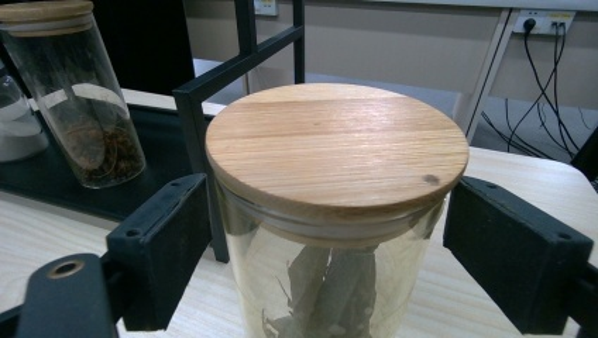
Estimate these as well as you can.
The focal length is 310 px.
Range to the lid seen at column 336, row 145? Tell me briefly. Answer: Roughly 6.4 cm.
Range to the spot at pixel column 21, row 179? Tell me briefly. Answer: Roughly 31.3 cm.
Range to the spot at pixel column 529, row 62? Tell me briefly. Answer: Roughly 121.2 cm.
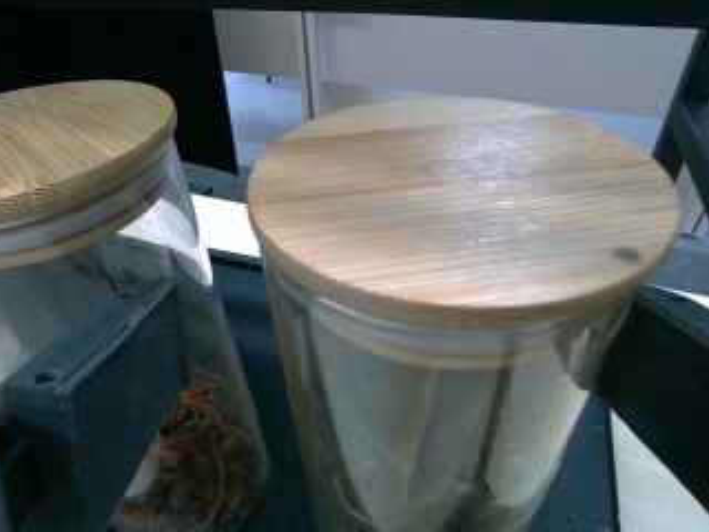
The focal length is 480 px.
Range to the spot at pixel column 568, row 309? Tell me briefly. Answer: Roughly 5.7 cm.
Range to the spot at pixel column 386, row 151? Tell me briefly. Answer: Roughly 8.5 cm.
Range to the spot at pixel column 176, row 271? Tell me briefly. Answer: Roughly 12.0 cm.
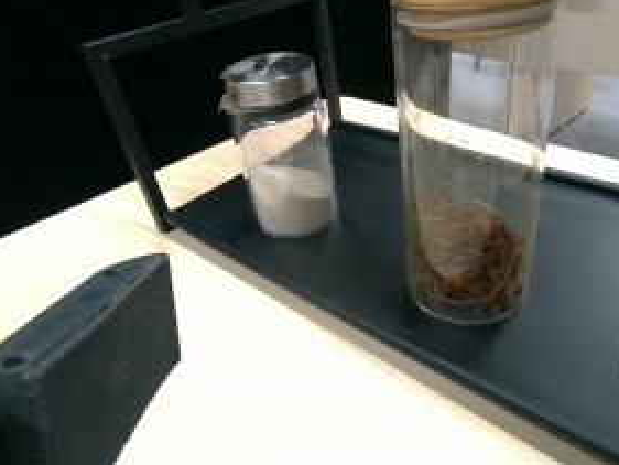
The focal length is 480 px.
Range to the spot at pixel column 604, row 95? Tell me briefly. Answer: Roughly 209.4 cm.
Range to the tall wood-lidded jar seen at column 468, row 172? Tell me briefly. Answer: Roughly 19.2 cm.
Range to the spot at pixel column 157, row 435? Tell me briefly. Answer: Roughly 22.6 cm.
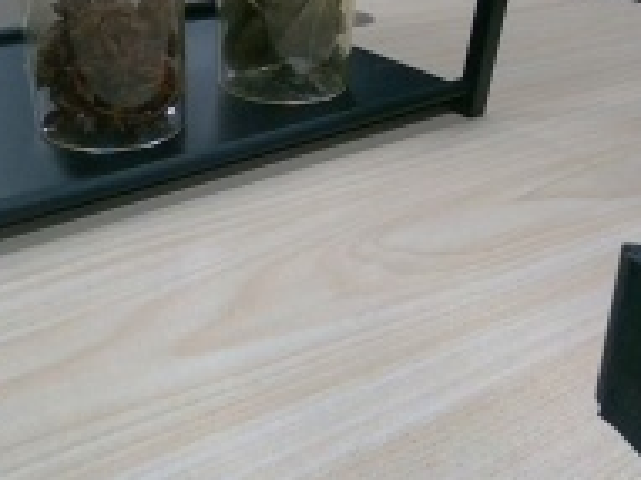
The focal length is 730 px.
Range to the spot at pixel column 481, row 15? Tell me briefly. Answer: Roughly 34.0 cm.
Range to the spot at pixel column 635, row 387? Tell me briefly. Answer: Roughly 9.6 cm.
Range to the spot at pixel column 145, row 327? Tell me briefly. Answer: Roughly 20.6 cm.
